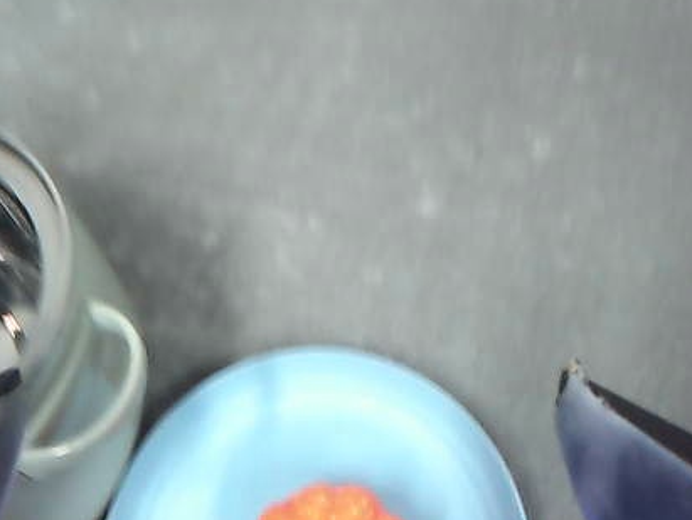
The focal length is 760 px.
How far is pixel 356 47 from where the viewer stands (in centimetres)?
58.6

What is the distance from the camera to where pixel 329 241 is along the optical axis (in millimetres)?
482

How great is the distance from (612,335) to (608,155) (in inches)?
5.31

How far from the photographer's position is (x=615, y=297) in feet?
1.469

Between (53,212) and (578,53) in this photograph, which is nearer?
(53,212)

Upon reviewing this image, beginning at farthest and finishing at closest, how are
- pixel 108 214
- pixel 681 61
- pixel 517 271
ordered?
pixel 681 61 > pixel 108 214 > pixel 517 271

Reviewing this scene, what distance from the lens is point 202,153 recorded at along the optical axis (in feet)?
1.748

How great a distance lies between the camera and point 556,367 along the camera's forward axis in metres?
0.425

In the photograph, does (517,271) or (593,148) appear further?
(593,148)

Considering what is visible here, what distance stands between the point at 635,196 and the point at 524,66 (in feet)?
0.442

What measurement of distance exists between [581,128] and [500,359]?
0.186 m

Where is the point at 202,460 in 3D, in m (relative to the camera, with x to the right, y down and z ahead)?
(-0.076, 0.106, 0.399)

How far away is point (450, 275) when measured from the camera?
0.463 metres

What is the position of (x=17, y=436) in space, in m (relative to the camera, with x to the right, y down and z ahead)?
(-0.052, 0.028, 0.119)

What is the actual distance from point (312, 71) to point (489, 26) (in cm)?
14.1

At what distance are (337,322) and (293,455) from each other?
0.084 metres

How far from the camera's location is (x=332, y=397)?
412 millimetres

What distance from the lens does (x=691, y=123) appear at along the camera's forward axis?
0.519m

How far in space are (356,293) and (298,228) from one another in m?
0.063

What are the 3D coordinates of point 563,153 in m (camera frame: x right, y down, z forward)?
(0.143, -0.070, 0.511)

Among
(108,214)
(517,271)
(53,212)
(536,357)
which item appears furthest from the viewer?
(108,214)

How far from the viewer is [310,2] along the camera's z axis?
0.621 m

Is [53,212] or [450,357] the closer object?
[53,212]
